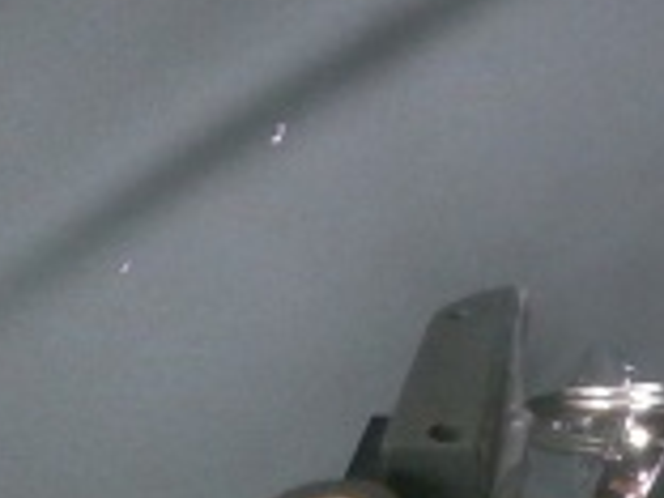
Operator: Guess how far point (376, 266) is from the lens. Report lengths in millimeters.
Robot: 159
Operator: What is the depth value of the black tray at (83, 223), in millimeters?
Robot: 164
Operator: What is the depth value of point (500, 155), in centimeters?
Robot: 15.7
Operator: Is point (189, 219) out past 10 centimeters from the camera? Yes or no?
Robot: Yes.
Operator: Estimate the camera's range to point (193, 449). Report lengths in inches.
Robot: 6.4
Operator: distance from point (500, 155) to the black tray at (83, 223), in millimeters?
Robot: 69
